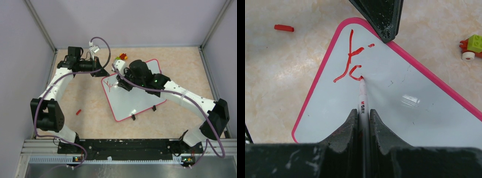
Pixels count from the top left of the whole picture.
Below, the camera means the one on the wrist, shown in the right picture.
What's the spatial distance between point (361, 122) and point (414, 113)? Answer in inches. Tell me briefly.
The estimated distance from point (414, 113) to point (361, 122) is 3.6 inches.
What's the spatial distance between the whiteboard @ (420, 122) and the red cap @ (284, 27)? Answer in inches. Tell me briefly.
The estimated distance from the red cap @ (284, 27) to the whiteboard @ (420, 122) is 14.7 inches.
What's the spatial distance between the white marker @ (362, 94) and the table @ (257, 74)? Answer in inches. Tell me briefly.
The estimated distance from the table @ (257, 74) to the white marker @ (362, 94) is 12.9 inches.
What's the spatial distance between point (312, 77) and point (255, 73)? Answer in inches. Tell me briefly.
The estimated distance from point (255, 73) to point (312, 77) is 5.1 inches.
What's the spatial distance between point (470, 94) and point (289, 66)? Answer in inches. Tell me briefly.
The estimated distance from point (289, 66) to point (470, 94) is 17.6 inches.
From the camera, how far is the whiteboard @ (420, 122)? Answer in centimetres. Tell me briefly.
Measured from the camera, the whiteboard @ (420, 122) is 18.4 centimetres away.
